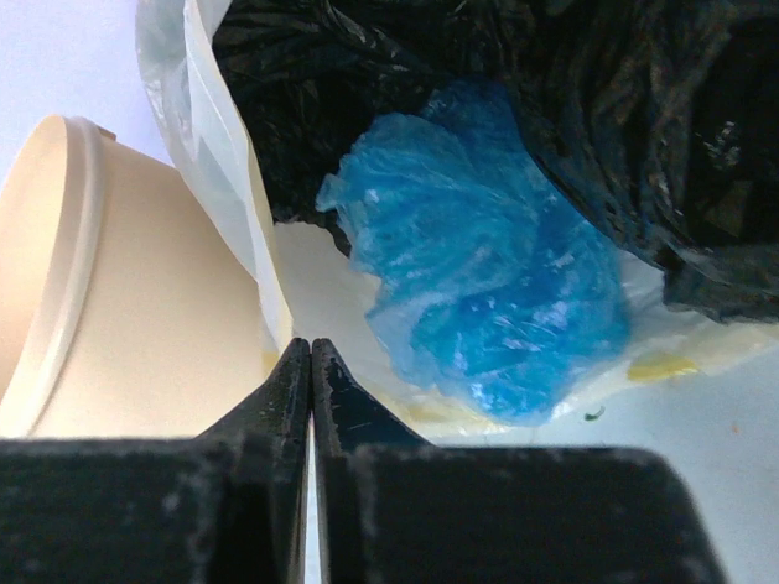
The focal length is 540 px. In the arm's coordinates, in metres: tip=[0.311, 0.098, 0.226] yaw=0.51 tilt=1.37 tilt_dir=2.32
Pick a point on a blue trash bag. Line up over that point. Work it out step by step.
Blue trash bag: pixel (499, 314)
Spot straight below the gripper: (617, 415)
Gap right in the image ~ -0.008 m
Gap up in the image ~ 0.038 m
Image right, in the arm's axes = (cos(yaw), sin(yaw)) = (cos(0.51), sin(0.51)) = (0.873, 0.488)
Image up, in the arm's axes = (-sin(yaw), cos(yaw)) = (-0.488, 0.873)
Move = gap right * image right + gap up * image up = -0.008 * (0.873, 0.488) + 0.038 * (-0.488, 0.873) = (-0.026, 0.029) m
New position = tip + move = (0.311, 0.098) + (-0.026, 0.029) = (0.285, 0.127) m
Length of the move = sqrt((-0.026)**2 + 0.029**2) = 0.039 m
Lined up before moving (within 0.02 m)? 0.039 >= 0.02, so no
